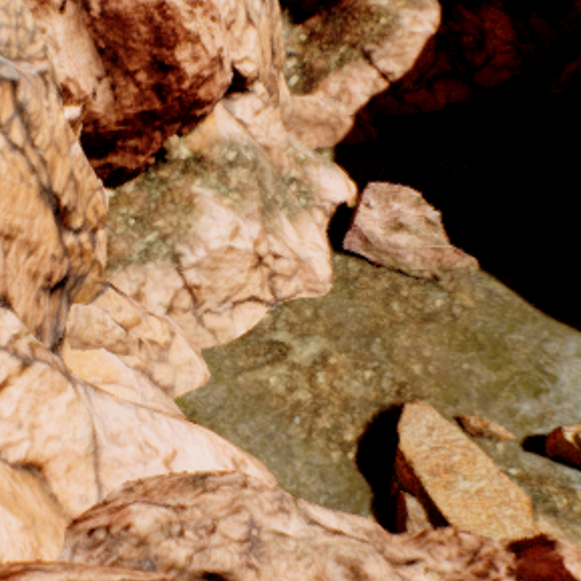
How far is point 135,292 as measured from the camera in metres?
14.4

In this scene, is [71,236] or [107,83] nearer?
[71,236]

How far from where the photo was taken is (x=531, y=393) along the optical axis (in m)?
14.6

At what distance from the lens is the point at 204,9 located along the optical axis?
13530mm

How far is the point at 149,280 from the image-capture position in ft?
48.1

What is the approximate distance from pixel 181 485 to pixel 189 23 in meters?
9.37

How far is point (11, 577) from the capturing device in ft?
16.4

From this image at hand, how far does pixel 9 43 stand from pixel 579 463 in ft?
41.4

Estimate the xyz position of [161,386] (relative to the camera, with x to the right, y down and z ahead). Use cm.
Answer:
(-290, 211, 1383)

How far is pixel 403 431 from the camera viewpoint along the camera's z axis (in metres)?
13.0

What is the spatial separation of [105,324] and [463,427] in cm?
760

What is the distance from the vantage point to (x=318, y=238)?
17.8m

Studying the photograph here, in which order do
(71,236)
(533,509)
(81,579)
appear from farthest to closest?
1. (533,509)
2. (71,236)
3. (81,579)

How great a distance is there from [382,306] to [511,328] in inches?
115

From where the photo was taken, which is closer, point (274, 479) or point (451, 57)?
point (274, 479)

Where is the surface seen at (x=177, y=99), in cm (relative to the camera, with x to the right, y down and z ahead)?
(-263, -432, 1424)

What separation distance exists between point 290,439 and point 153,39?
8.85 meters

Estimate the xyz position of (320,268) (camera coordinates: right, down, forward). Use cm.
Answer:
(64, -59, 1716)

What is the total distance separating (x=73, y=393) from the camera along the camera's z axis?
9429mm

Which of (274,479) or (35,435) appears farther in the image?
(274,479)

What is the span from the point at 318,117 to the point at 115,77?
399 inches

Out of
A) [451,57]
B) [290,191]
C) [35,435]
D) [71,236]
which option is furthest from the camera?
[451,57]

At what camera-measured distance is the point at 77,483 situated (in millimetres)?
9272
